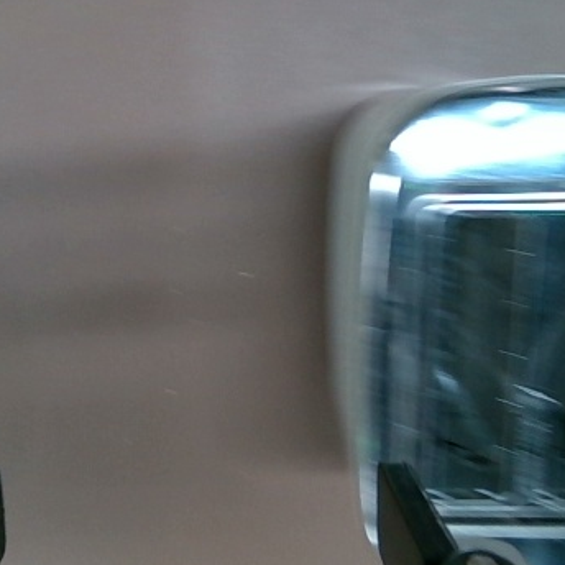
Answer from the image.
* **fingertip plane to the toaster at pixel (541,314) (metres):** 0.13
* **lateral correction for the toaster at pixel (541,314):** right
